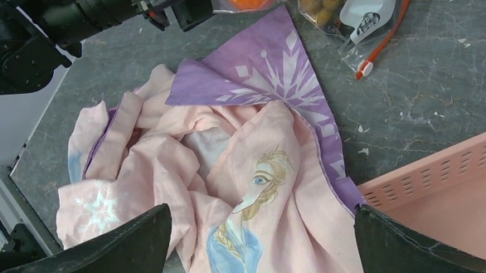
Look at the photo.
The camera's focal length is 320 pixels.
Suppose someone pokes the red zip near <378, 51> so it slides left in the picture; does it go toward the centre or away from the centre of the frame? Toward the centre
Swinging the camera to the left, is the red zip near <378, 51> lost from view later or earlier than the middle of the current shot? Earlier
